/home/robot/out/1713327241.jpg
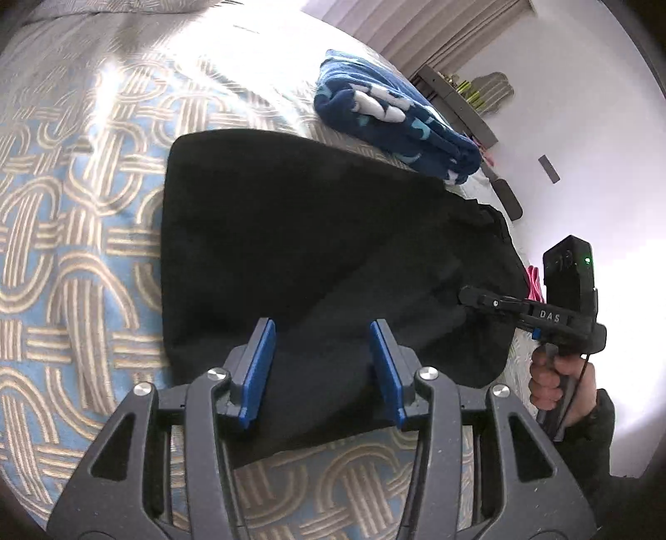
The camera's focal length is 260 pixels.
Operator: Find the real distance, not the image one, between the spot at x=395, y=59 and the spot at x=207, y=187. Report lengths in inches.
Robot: 100.2 in
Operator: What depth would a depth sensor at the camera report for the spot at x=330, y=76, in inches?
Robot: 9.8 in
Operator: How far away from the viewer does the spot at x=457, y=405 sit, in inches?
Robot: 2.4 in
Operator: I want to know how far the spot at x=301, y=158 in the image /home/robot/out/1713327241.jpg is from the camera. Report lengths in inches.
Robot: 6.4 in
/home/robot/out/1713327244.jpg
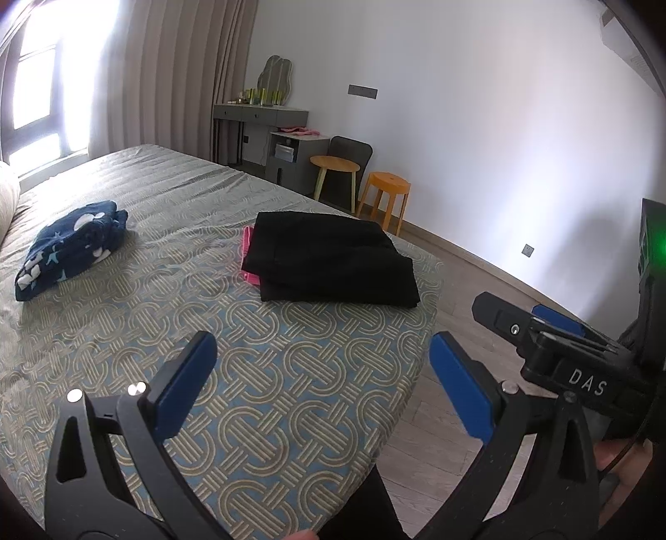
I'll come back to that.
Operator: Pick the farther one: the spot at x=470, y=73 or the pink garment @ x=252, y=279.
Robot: the spot at x=470, y=73
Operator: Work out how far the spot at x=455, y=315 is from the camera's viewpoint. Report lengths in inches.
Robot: 50.2 in
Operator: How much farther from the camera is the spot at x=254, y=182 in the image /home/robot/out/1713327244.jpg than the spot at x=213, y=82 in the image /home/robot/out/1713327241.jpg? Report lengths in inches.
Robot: 26.9 in
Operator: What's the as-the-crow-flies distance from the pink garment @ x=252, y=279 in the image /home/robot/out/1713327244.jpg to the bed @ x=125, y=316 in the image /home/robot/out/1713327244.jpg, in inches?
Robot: 9.6 in
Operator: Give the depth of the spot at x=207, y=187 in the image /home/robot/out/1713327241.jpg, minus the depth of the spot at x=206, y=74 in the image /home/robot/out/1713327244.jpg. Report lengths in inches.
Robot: -64.5 in
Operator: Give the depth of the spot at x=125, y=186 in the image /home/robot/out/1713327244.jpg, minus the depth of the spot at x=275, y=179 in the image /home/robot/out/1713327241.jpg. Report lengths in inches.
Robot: 22.9 in
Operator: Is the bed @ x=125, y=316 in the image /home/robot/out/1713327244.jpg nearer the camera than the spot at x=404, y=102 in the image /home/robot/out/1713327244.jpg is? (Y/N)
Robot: Y
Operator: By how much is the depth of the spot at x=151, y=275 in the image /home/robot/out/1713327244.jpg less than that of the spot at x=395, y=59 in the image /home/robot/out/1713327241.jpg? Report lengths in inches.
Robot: 50.6 in
